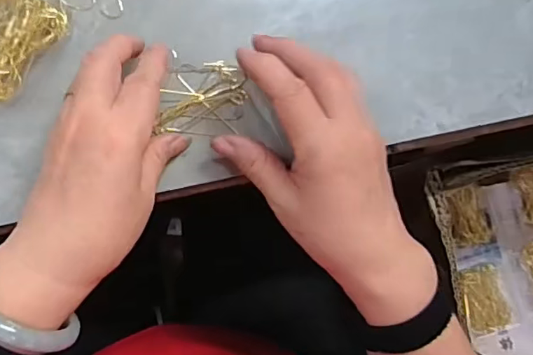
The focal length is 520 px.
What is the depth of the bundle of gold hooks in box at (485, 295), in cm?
56.9
